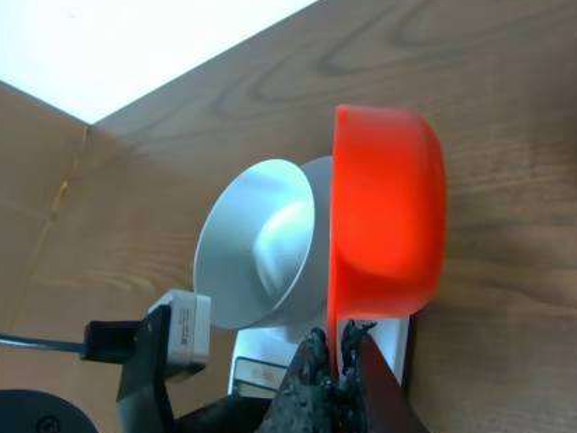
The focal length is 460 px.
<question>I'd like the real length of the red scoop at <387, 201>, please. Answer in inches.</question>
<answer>1.8 in</answer>
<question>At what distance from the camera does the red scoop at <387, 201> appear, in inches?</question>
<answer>3.6 in</answer>
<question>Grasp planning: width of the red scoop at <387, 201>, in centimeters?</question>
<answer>2.4 cm</answer>
